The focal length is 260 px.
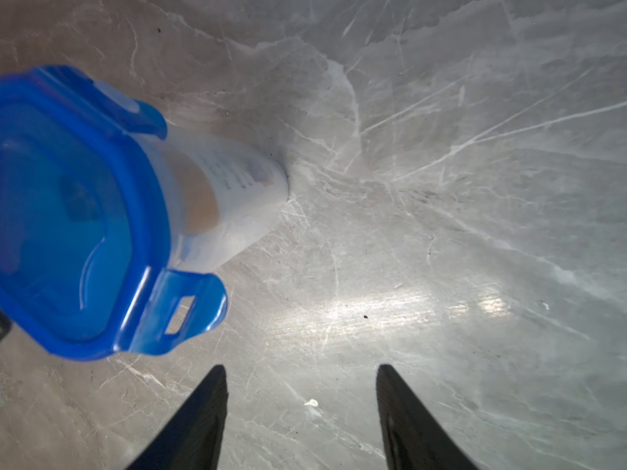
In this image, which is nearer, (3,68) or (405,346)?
(405,346)

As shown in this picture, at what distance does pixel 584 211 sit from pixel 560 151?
0.128 feet

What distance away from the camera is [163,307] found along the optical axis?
0.09m

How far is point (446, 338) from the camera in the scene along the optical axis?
211mm

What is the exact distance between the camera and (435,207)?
0.19m

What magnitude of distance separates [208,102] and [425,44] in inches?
6.53

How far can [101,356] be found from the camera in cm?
8.9

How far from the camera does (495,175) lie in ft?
0.59

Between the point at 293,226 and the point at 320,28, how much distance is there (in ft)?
0.45

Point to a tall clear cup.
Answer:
[234, 191]

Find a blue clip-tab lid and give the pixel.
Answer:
(51,212)

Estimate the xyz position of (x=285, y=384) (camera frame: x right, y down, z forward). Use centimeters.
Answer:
(-2.7, 13.3, 25.4)

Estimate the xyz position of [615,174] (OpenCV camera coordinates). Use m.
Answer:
(0.181, -0.034, 0.166)

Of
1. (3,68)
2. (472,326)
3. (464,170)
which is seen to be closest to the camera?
(464,170)

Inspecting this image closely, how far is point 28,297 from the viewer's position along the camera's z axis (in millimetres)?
93

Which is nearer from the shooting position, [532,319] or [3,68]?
[532,319]

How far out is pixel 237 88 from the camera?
0.21 meters

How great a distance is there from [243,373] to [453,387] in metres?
0.19

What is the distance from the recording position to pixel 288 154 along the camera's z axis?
0.679 feet
